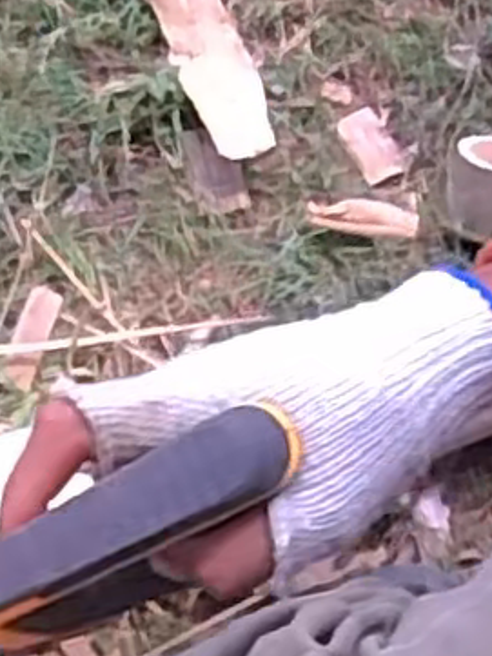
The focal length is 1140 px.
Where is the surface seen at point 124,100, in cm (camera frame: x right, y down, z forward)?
(-8.6, -15.9, 78.5)

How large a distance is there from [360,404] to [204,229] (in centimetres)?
43.7

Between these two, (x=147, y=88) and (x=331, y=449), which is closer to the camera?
(x=331, y=449)

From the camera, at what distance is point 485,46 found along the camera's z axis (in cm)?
82.8

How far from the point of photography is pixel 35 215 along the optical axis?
76.4cm

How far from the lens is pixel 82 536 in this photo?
347 mm

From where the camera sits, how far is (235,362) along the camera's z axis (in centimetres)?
56.4

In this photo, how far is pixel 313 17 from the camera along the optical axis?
82.7 centimetres

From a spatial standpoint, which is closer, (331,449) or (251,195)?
(331,449)

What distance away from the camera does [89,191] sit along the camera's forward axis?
30.66 inches

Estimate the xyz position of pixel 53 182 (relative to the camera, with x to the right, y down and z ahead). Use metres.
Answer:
(-0.132, -0.099, 0.770)

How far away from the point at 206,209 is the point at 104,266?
0.081 m

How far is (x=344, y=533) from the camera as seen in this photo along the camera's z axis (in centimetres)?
35.9

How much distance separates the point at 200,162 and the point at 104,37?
113mm

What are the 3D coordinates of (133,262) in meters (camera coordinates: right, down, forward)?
(-0.077, -0.045, 0.779)

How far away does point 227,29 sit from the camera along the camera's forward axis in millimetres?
784

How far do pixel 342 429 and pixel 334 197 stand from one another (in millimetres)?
449

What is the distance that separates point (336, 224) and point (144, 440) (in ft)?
1.403

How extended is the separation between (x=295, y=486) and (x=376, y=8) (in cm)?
56.2

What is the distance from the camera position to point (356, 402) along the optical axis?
36.3 cm
